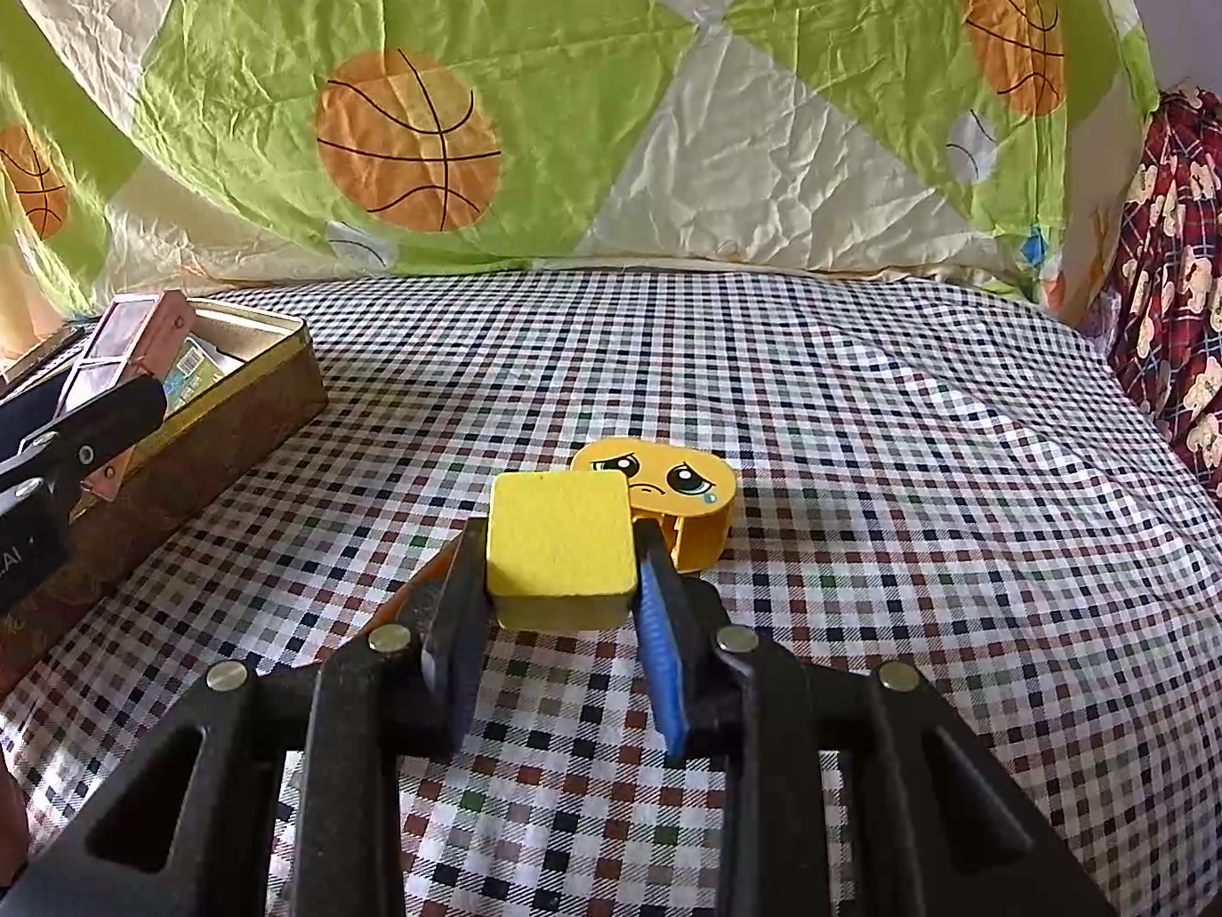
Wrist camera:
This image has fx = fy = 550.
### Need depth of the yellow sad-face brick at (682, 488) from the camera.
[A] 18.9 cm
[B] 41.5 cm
[A] 18.9 cm

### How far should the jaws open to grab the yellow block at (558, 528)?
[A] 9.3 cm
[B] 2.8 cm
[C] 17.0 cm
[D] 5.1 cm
[B] 2.8 cm

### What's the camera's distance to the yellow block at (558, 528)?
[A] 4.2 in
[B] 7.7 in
[A] 4.2 in

